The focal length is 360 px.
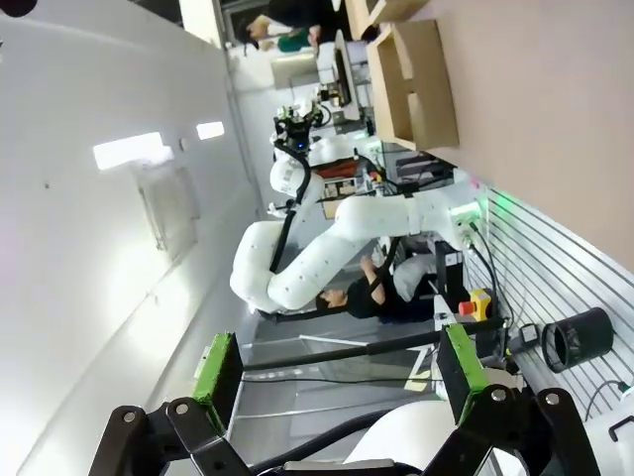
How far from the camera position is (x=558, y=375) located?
56.9 cm

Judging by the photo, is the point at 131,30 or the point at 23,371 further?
the point at 131,30

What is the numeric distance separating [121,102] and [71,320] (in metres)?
1.775

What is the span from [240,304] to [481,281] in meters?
3.639

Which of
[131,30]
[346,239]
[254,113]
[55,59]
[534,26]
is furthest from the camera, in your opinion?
[254,113]

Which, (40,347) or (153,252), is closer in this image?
(40,347)

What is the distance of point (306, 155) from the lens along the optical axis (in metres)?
1.134

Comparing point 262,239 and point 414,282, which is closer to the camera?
point 262,239

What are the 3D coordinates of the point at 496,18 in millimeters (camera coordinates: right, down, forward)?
(222, -281, 344)

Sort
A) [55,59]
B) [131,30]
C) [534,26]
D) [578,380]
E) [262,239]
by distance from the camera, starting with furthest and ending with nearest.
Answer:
[131,30], [55,59], [262,239], [578,380], [534,26]

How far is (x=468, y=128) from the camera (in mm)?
554

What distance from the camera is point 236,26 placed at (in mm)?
5277

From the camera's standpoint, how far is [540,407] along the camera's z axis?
0.290 ft

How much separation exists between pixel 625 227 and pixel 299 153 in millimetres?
977

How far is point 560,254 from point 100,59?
303.7 cm

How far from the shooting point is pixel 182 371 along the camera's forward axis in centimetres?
270.1

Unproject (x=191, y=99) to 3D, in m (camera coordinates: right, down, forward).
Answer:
(-1.510, -1.758, 3.943)

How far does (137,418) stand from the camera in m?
0.095

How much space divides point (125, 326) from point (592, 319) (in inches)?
96.34

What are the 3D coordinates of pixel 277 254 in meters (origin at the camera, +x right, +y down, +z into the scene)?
(-0.119, 0.027, 1.097)

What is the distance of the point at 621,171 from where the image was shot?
0.218m

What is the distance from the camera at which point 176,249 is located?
3079 mm

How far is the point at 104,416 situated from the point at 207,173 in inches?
120.07
